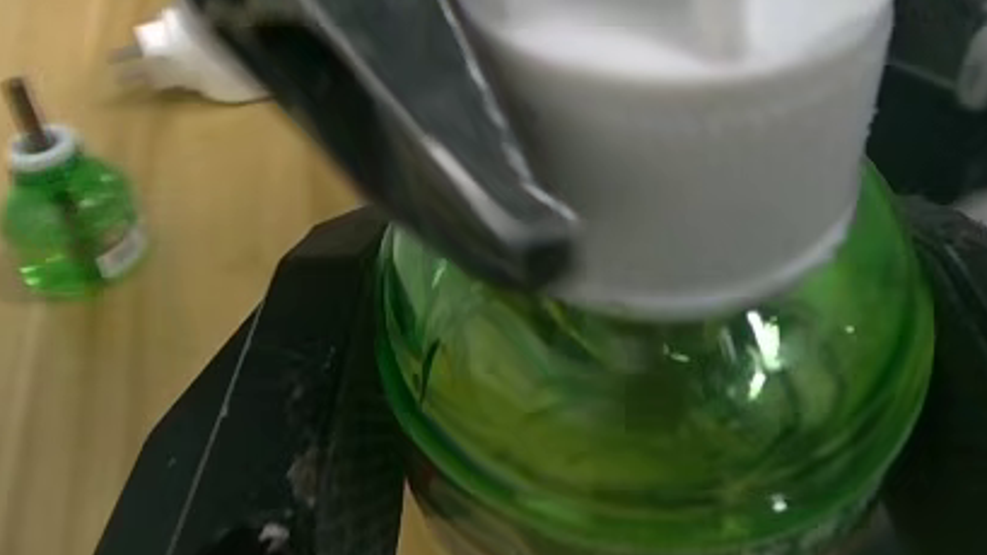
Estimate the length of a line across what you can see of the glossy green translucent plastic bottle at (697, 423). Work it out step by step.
Real size ≈ 3.7 cm
Opposite edges: (410, 463), (922, 392)
Size in the image = √((922 − 410)² + (463 − 392)²) = 517 px
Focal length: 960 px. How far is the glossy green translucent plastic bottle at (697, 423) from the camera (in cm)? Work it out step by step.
Distance = focal length × real size / size in the image = 960 × 3.7 / 517 = 6.9 cm
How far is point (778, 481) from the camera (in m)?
0.07
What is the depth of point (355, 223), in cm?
7.9
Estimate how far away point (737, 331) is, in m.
0.06
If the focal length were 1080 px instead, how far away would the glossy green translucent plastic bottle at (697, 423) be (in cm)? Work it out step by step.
Distance = focal length × real size / size in the image = 1080 × 3.7 / 517 = 7.7 cm
